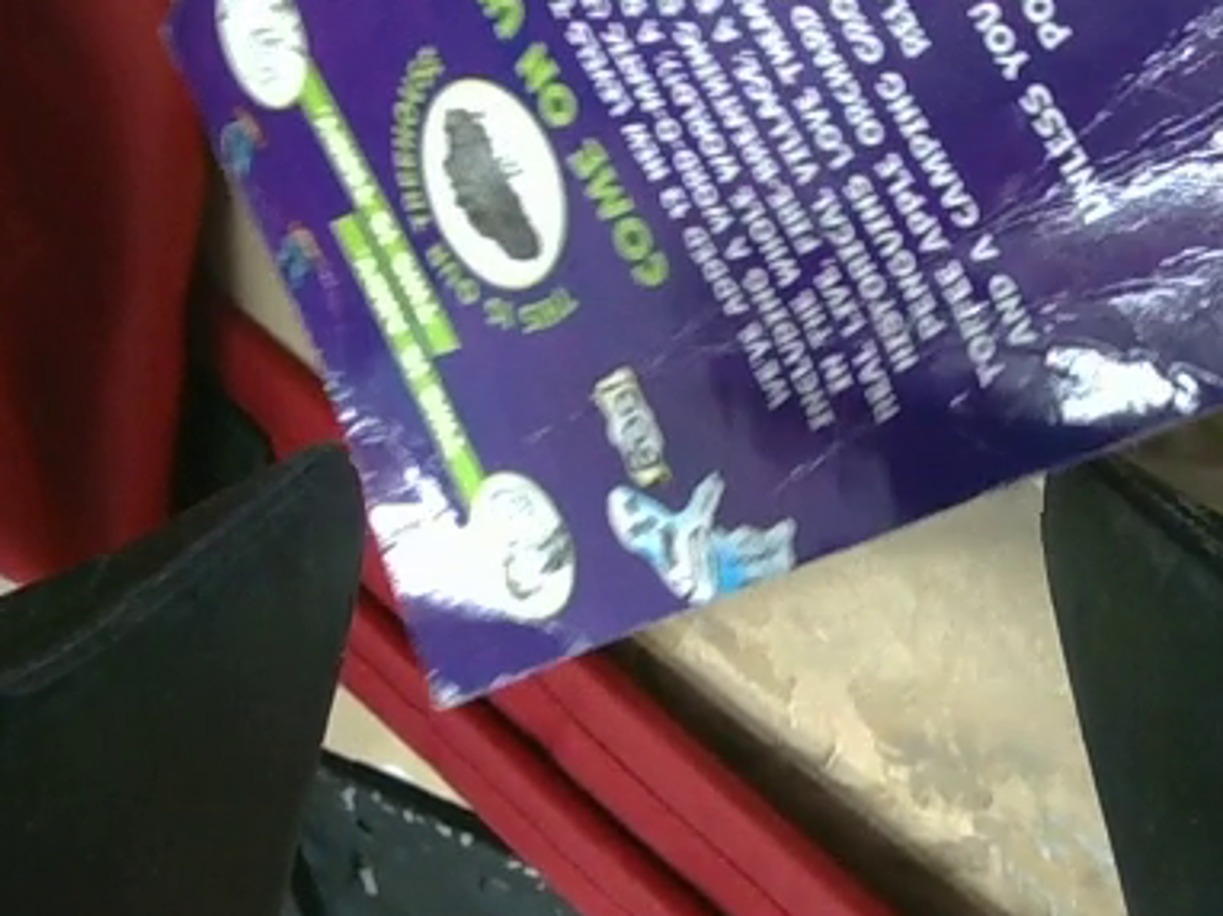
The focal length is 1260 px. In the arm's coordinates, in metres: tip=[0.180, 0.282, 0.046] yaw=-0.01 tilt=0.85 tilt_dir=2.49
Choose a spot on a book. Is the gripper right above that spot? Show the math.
Book: at (830, 27)
Going straight down, the gripper lands at: (727, 453)
Offset right in the picture ≈ 0.008 m
Offset up in the picture ≈ 0.051 m
Picture right, in the arm's axes = (cos(yaw), sin(yaw)) = (cos(-0.01), sin(-0.01)) = (1.000, -0.010)
Picture up, in the arm's axes = (-sin(yaw), cos(yaw)) = (0.010, 1.000)
Move = offset right · picture right + offset up · picture up = 0.008 · (1.000, -0.010) + 0.051 · (0.010, 1.000) = (0.009, 0.051) m
Goal = tip + move = (0.180, 0.282) + (0.009, 0.051) = (0.189, 0.333) m
Distance to move = √(0.009² + 0.051²) = 0.052 m
Lined up (within 0.02 m)? 0.052 ≥ 0.02, so no
